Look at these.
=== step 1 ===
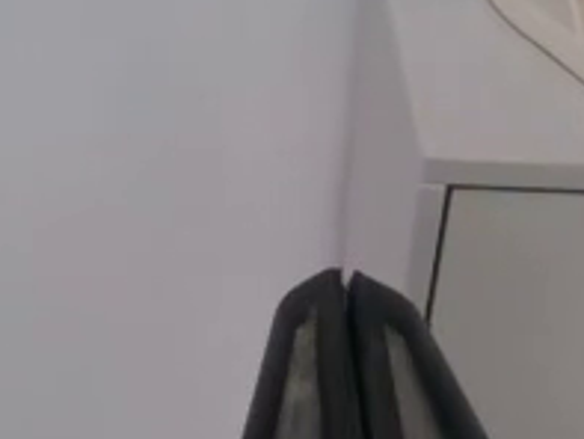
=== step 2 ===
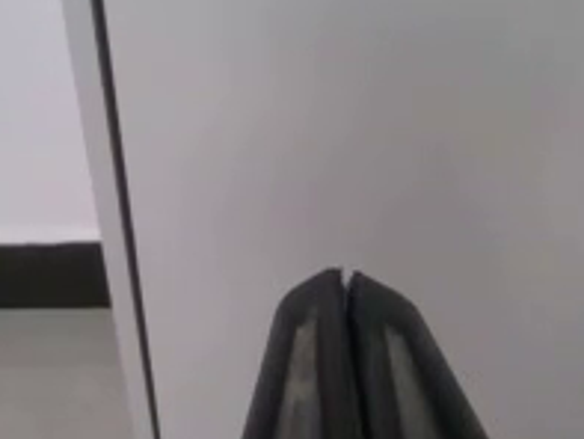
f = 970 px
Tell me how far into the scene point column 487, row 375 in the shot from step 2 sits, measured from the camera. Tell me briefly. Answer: About 37.9 cm.
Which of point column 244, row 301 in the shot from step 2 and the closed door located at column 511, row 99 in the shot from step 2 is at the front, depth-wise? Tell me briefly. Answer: The closed door located at column 511, row 99 in the shot from step 2, it seems.
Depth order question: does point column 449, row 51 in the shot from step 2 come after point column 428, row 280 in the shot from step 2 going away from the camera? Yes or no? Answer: No.
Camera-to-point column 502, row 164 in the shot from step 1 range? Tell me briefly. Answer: The camera is 27.3 cm from point column 502, row 164 in the shot from step 1.
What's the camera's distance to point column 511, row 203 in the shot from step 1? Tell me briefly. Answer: Its depth is about 28.0 cm.
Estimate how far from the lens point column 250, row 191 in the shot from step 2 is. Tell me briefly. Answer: Close to 30.4 cm.
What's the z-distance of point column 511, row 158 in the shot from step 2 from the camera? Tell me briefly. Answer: About 30.3 cm.
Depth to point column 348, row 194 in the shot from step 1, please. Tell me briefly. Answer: 54.3 cm or so.
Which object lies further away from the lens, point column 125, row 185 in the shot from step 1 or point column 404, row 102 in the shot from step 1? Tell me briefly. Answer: The more distant is point column 125, row 185 in the shot from step 1.
